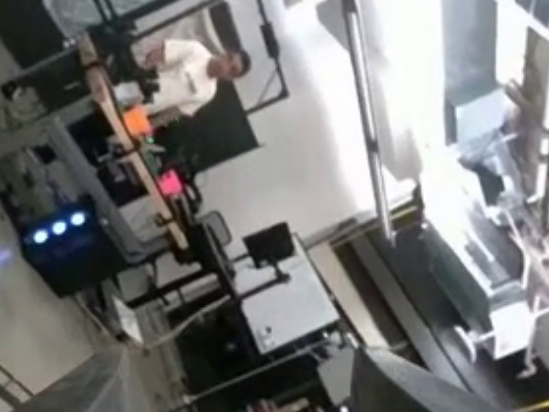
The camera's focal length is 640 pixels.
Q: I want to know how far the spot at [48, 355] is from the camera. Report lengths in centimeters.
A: 315.6 cm from the camera.
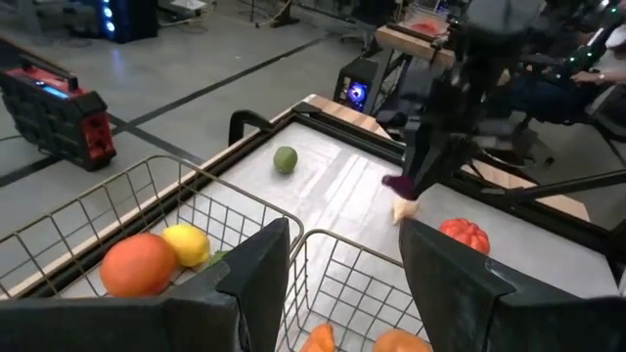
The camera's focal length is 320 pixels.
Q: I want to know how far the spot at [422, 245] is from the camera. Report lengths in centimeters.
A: 8.7 cm from the camera.
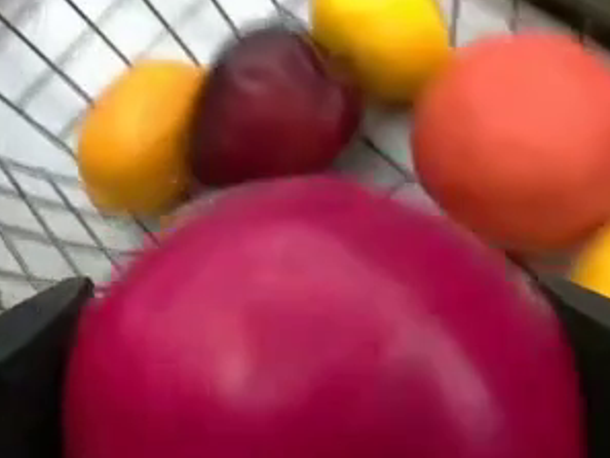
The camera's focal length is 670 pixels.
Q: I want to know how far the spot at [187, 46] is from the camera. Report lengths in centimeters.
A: 36.6 cm from the camera.
